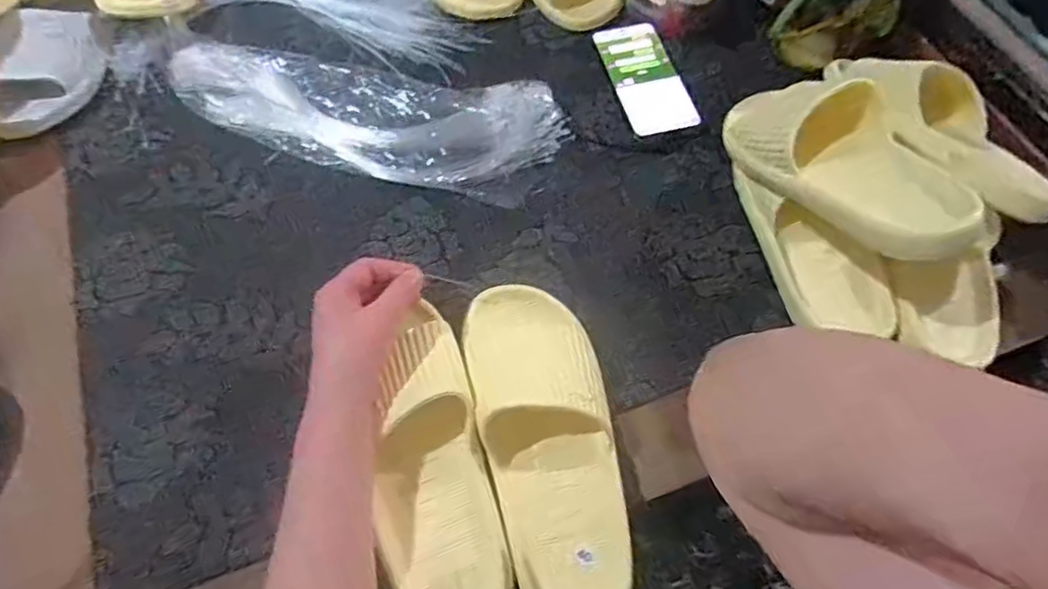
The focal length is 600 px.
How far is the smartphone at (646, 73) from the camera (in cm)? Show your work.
Opposite edges: (621, 26), (671, 131)
True size across the view: about 12.7 cm
Size in pixels = sqrt((671 - 621)^2 + (131 - 26)^2) = 116 px
Depth = focal length * true size / size in pixels = 600 * 12.7 / 116 = 65.7 cm
